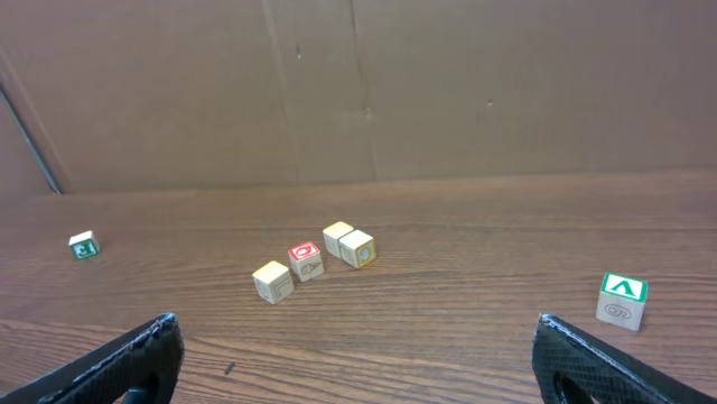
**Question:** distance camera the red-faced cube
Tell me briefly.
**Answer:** Roughly 41.4 cm.

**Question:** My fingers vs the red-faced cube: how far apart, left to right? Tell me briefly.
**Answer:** 5.9 cm to the left, more or less.

